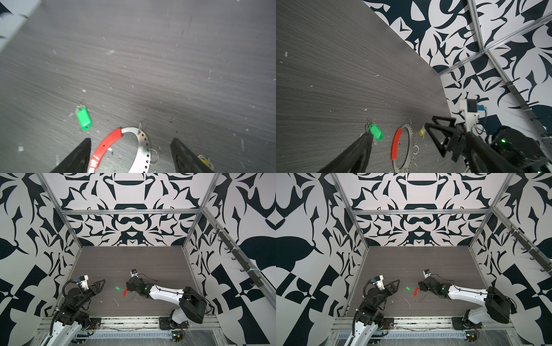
### Does the yellow key seen at <204, 160> lie left or right of the jaws?
Right

